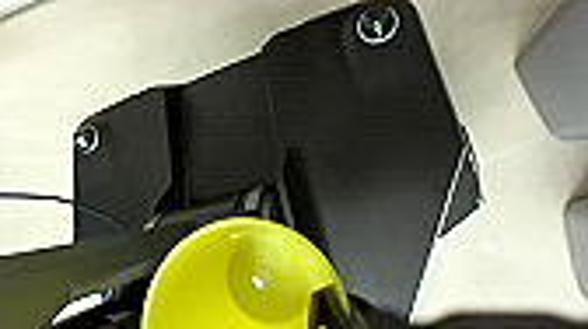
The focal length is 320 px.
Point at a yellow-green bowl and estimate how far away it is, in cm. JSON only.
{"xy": [232, 285], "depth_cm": 16.9}
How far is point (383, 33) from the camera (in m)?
0.437
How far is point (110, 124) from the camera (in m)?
0.593
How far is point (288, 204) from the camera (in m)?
0.391
